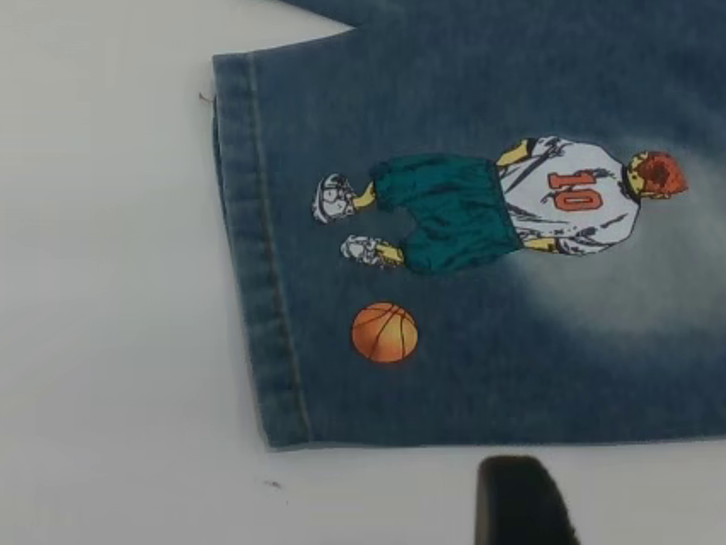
Judging by depth only, is the point at (46,424) nearer to the viewer than the point at (401,57)? Answer: yep
How far into the scene is the point at (626,264), counting from the camera? Round it. Answer: about 46 cm
What distance is the point at (101,470) from the camera at? Round it. Answer: about 43 cm
